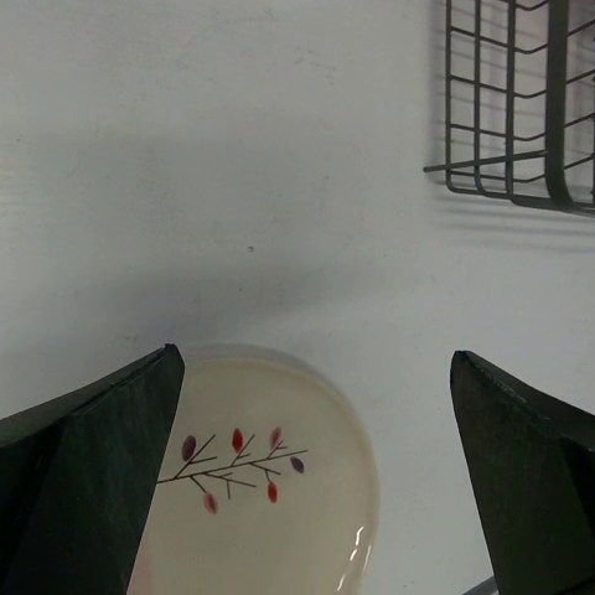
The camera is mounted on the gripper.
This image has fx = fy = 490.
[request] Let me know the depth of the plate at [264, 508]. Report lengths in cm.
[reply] 27.1 centimeters.
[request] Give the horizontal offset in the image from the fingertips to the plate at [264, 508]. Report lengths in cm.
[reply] 3.2 centimeters left.
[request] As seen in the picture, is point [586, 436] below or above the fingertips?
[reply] Below.
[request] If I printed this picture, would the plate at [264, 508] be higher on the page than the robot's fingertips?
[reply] No.
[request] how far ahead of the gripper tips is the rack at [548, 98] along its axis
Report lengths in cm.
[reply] 14.7 centimeters.
